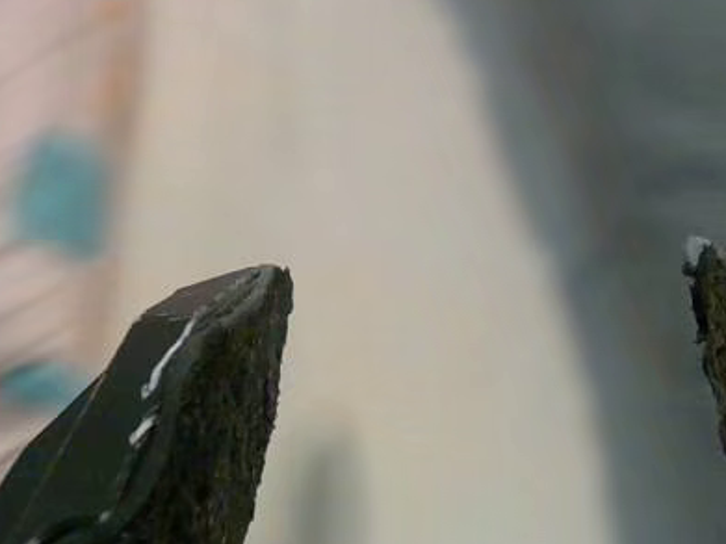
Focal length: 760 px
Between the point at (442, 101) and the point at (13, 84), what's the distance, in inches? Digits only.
6.9
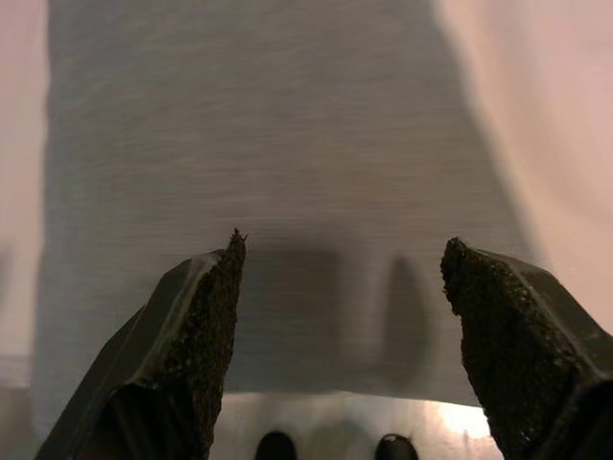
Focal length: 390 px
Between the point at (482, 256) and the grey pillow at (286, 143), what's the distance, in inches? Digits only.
3.3
